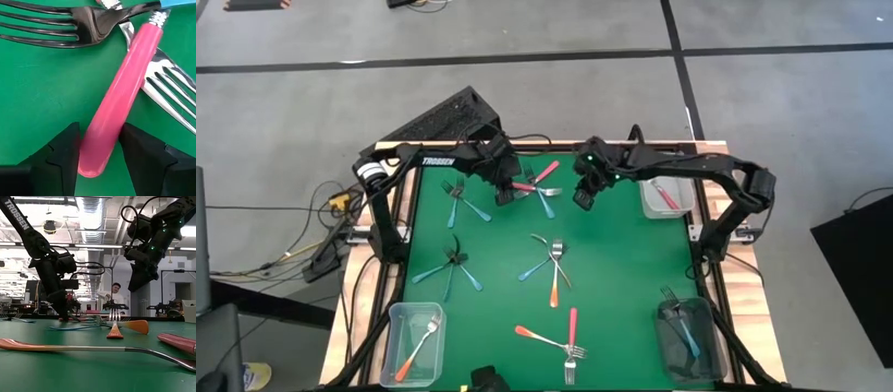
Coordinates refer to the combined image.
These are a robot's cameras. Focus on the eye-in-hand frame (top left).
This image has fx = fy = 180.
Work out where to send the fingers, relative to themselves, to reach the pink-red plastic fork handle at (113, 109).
Right: 0.4 centimetres, then up: 2.0 centimetres, then back: 1.5 centimetres.
